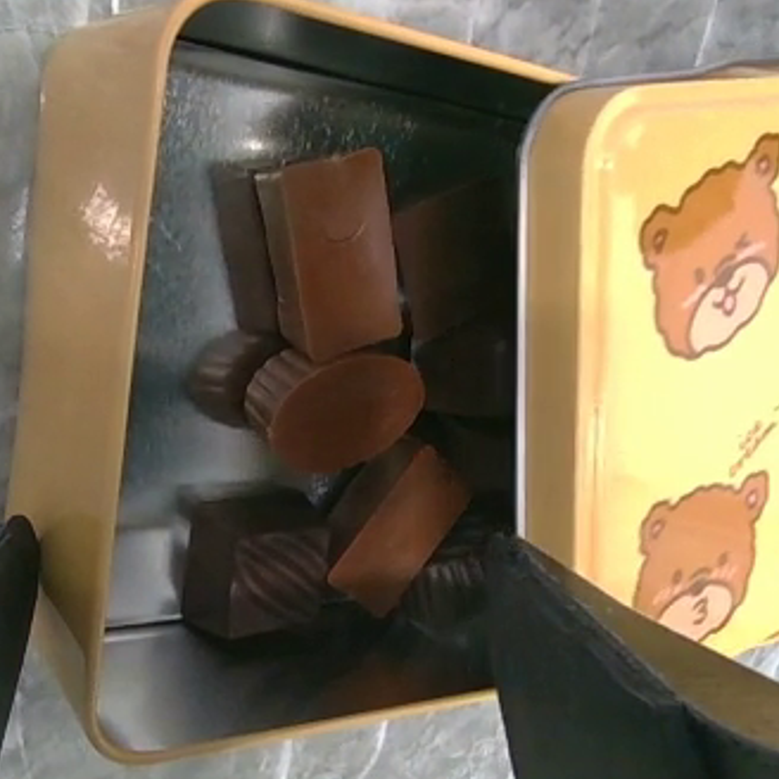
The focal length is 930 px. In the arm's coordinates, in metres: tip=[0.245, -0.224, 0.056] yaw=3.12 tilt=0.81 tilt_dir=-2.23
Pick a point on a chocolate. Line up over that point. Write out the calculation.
Chocolate: pixel (324, 207)
Going straight down, the gripper lands at: (160, 485)
Gap right in the image ≈ 0.023 m
Gap up in the image ≈ 0.054 m
Image right, in the arm's axes = (cos(yaw), sin(yaw)) = (cos(3.12), sin(3.12)) = (-1.000, 0.022)
Image up, in the arm's axes = (-sin(yaw), cos(yaw)) = (-0.022, -1.000)
Move = gap right · image right + gap up · image up = 0.023 · (-1.000, 0.022) + 0.054 · (-0.022, -1.000) = (-0.024, -0.053) m
New position = tip + move = (0.245, -0.224) + (-0.024, -0.053) = (0.221, -0.277) m
Length of the move = √((-0.024)² + (-0.053)²) = 0.058 m
Lined up before moving (within 0.02 m)? 0.058 ≥ 0.02, so no
